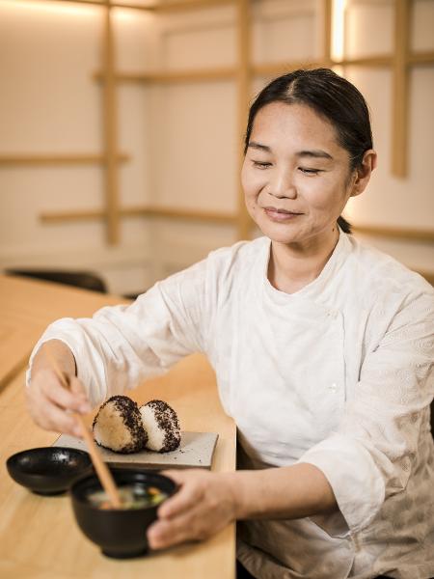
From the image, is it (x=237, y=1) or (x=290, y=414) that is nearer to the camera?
(x=290, y=414)

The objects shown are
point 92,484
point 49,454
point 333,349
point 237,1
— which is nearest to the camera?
point 92,484

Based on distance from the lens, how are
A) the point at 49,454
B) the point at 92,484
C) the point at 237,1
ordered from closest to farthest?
the point at 92,484 → the point at 49,454 → the point at 237,1

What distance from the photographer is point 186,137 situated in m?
5.59

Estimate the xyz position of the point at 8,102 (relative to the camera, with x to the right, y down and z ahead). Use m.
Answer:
(-1.39, -1.24, 5.09)

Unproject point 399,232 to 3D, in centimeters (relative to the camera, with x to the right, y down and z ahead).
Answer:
(103, -32, 430)

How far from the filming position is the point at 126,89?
564cm

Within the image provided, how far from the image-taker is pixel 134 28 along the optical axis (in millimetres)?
5613

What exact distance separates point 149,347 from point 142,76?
4167 millimetres

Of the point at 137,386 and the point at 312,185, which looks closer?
the point at 312,185

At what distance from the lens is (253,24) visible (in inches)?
197

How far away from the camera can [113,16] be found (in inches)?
216

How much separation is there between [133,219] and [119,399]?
4461 mm

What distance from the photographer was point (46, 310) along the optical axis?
284cm

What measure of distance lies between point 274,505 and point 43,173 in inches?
176

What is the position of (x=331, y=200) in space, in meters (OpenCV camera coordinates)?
(0.23, -0.18, 1.57)

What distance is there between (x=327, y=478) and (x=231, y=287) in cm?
63

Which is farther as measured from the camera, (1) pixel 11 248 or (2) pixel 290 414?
(1) pixel 11 248

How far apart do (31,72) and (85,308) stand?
2.87 meters

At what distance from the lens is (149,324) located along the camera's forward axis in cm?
181

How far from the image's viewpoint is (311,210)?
5.12 ft

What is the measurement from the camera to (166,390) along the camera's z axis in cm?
195

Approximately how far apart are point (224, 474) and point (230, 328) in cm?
63
